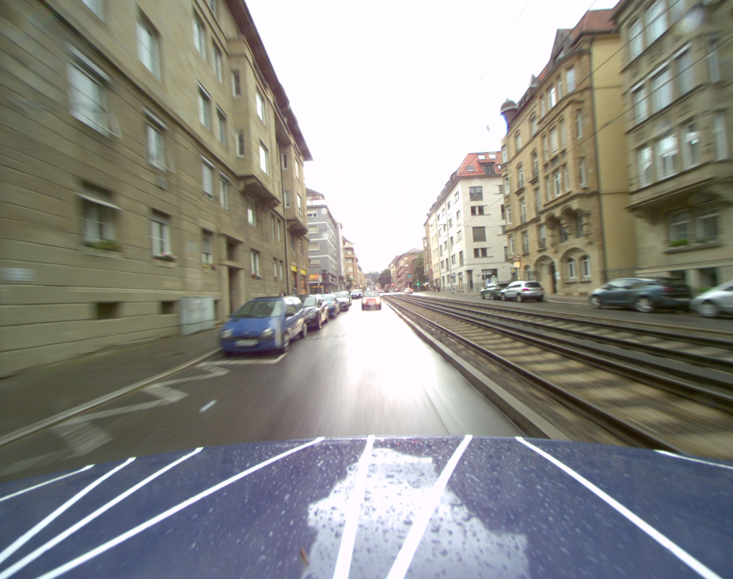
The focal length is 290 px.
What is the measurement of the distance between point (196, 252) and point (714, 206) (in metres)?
23.4

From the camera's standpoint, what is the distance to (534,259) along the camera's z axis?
91.9 feet

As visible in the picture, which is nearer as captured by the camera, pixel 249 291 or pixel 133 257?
pixel 133 257

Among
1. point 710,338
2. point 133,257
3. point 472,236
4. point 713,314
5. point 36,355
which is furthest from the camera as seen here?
point 472,236

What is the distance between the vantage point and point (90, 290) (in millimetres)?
7117

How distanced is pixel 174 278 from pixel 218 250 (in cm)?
321

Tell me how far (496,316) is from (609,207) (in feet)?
45.3

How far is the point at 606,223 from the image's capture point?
65.4 feet

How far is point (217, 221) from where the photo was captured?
13180 millimetres

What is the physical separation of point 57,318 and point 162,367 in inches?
93.2

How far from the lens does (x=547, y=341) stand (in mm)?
7271

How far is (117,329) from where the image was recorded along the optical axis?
772 centimetres

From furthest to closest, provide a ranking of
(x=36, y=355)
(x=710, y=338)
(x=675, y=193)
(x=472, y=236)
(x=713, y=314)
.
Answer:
(x=472, y=236) > (x=675, y=193) > (x=713, y=314) > (x=710, y=338) > (x=36, y=355)

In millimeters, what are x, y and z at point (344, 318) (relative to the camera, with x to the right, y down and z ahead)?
(-1248, 1689, 16451)

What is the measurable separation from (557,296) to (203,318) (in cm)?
2655

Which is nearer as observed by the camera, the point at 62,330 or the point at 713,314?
the point at 62,330

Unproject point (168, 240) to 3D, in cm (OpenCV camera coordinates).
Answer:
(-682, -169, 1011)

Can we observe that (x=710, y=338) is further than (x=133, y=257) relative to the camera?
No

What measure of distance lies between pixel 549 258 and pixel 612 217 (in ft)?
22.3

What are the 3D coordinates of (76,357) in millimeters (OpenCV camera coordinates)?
(-6561, 1533, 6644)

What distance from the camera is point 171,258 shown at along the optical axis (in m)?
10.1

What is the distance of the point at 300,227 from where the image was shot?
26376 millimetres

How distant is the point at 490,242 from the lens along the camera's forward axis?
47221 mm
